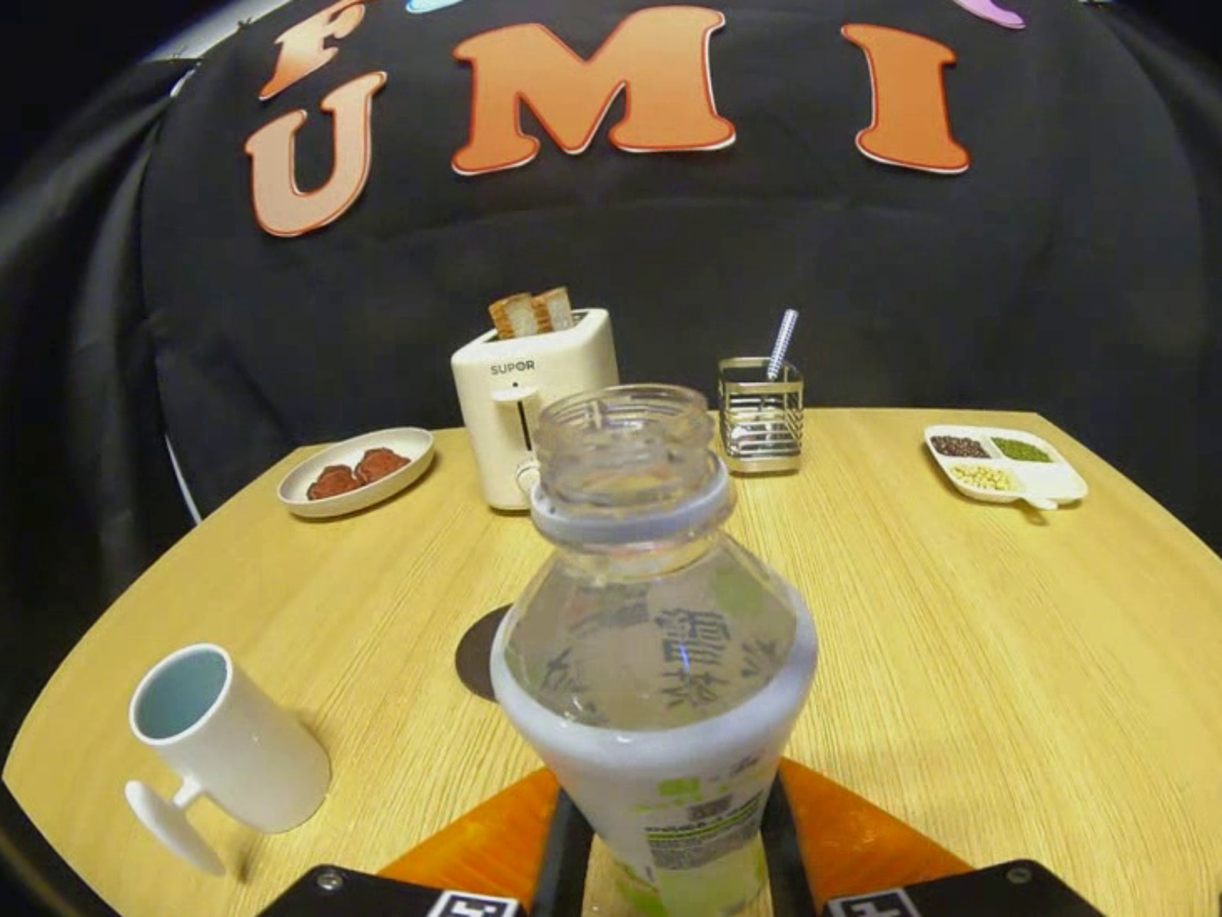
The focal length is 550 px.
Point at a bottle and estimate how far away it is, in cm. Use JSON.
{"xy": [655, 668], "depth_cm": 7.9}
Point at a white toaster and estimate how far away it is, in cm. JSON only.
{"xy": [520, 401], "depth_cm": 37.3}
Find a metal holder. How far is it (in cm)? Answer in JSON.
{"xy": [760, 415], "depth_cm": 48.0}
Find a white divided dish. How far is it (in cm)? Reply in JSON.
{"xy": [1005, 465], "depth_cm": 43.8}
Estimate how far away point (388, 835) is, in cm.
18.4
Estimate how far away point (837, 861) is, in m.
0.088
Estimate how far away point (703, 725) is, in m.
0.078
